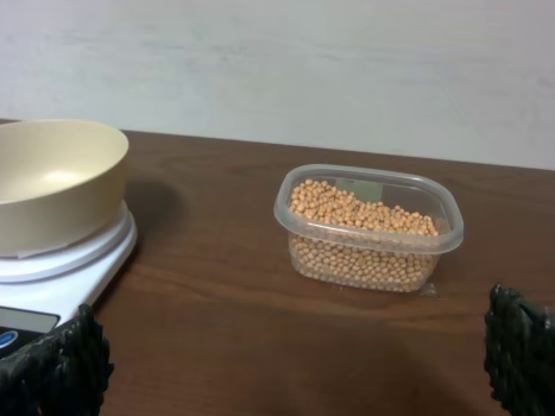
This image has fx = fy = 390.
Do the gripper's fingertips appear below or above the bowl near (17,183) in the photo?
Below.
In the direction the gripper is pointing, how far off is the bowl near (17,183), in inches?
11 in.
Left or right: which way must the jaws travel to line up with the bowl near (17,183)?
Left.
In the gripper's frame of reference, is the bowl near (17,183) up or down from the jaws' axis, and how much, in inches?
Down: 3 in.
